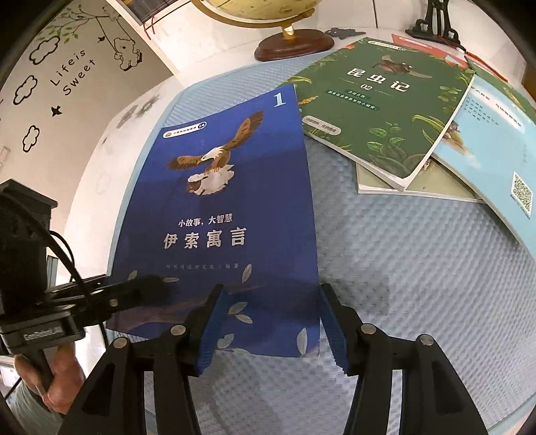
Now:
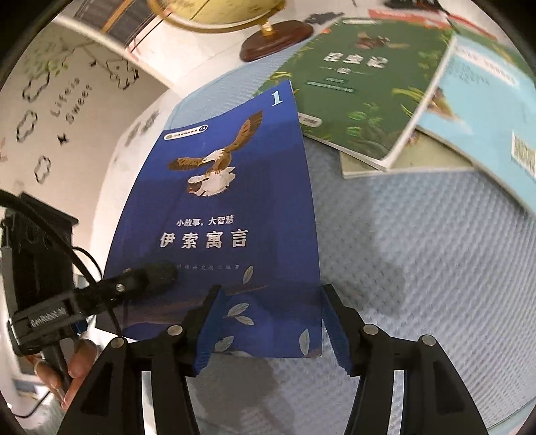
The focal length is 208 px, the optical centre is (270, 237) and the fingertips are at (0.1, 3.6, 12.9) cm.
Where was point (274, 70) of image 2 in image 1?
[293, 74]
